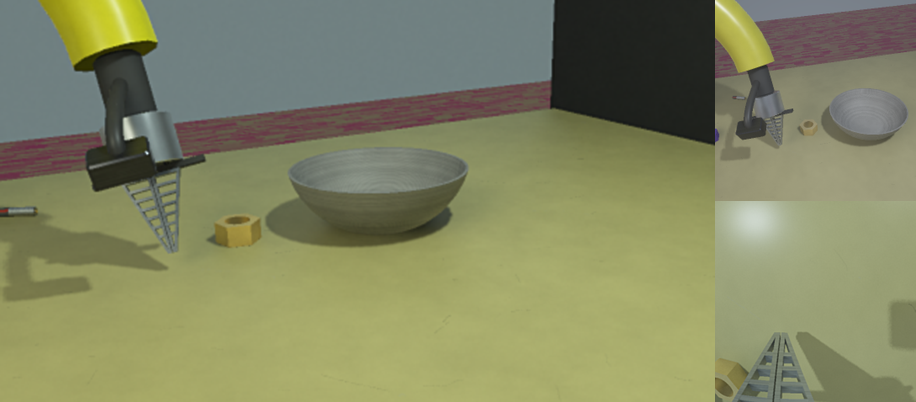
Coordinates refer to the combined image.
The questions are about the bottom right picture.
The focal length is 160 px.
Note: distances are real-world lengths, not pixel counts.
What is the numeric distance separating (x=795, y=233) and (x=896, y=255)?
2.61 inches

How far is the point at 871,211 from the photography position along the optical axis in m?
0.085

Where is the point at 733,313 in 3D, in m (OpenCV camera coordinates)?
(-0.064, 0.009, 0.112)

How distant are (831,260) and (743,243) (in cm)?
6.2

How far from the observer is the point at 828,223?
9.0cm

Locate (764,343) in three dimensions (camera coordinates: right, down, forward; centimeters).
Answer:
(-4.0, 3.3, 11.6)

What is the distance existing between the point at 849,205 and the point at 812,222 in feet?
0.087

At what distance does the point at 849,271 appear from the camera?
96mm

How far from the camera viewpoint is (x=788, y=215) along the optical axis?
0.295 feet

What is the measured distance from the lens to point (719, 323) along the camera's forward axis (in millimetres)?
116

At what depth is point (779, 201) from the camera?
0.088m

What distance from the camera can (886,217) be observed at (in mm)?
85

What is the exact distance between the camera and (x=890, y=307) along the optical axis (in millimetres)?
99

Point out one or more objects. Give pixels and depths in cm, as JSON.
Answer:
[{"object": "nut", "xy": [729, 375], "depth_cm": 10.8}]
